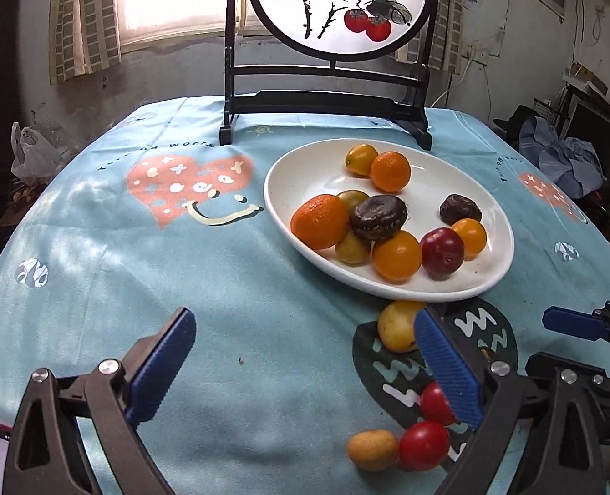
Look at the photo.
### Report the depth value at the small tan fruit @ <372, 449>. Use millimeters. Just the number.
113

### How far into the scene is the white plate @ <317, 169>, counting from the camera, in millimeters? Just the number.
316

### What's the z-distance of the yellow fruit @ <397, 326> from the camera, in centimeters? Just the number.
16.3

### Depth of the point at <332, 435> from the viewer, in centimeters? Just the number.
13.5

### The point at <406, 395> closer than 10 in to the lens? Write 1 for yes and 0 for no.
1

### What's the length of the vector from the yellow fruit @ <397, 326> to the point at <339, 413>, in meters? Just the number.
0.065

